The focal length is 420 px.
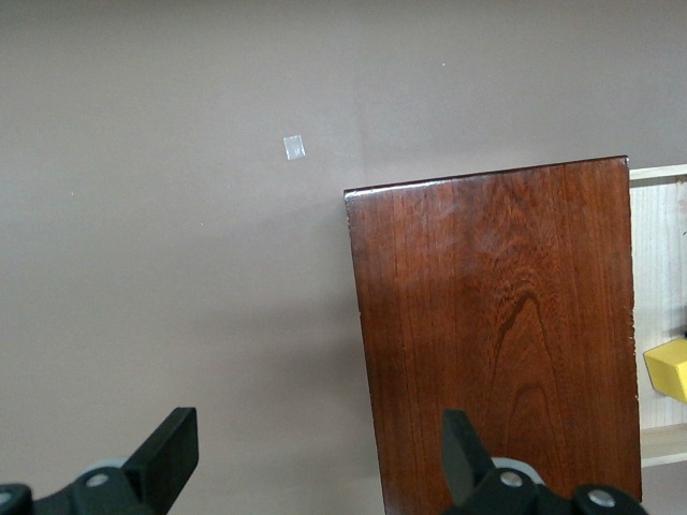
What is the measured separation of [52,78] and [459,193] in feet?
1.823

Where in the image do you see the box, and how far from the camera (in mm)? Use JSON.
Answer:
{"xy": [493, 322], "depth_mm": 384}

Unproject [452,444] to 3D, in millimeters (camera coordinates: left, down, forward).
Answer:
(-34, 58, 131)

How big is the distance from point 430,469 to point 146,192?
0.494 meters

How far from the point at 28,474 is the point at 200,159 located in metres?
0.534

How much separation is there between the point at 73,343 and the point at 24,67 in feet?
1.248

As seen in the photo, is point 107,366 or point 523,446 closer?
point 523,446

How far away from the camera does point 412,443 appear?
39.7 cm

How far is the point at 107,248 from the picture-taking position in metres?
0.578

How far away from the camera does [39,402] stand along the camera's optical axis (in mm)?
603

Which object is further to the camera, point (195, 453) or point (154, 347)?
point (154, 347)

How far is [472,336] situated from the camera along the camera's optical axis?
0.385 m

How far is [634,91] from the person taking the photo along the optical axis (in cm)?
56.2

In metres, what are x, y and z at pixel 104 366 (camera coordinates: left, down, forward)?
(0.351, 0.151, 0.598)

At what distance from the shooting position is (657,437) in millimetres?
485

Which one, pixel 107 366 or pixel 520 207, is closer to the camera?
pixel 520 207

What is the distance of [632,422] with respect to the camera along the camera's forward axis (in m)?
0.399

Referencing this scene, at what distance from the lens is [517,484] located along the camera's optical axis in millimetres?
100
